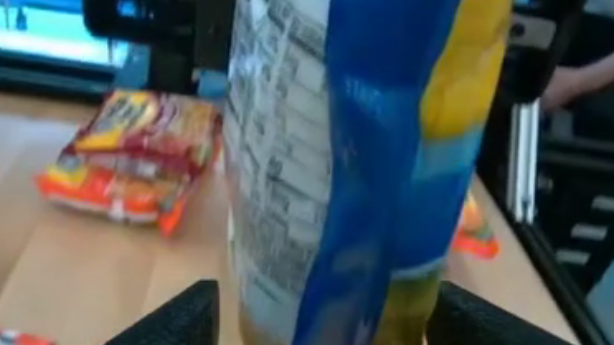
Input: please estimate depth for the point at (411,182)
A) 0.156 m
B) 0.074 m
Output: B
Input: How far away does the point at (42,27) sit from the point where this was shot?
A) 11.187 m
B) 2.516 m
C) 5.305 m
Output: B
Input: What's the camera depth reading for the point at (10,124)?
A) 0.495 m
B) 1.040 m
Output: A
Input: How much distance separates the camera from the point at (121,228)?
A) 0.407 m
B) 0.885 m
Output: A
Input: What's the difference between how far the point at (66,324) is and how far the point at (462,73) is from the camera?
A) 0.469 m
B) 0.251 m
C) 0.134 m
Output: B
